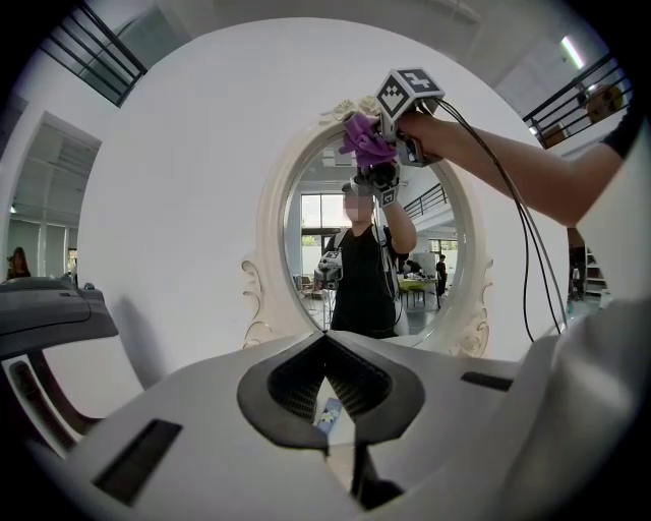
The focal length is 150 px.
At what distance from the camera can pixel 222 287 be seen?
0.966 ft

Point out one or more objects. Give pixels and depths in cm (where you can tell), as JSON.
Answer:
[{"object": "mirror", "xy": [316, 266]}, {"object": "cloth", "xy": [361, 136], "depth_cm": 29.8}]

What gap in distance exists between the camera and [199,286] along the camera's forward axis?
299 mm

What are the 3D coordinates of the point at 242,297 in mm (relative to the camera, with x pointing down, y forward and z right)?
(81, 291, -169)

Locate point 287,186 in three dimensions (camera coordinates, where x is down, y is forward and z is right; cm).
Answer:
(-15.3, 30.2, -7.8)

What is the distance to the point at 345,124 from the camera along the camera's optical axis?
0.959 feet

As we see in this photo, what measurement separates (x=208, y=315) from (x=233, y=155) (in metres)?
0.390

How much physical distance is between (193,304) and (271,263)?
0.801ft

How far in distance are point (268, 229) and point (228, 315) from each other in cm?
21.1

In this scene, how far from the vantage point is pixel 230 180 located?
29.6 cm

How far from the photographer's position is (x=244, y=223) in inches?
11.45

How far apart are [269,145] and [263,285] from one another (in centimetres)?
31.4

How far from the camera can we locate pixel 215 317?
0.980 feet

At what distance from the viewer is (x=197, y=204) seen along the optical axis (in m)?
0.299

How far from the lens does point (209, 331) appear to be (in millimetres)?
302
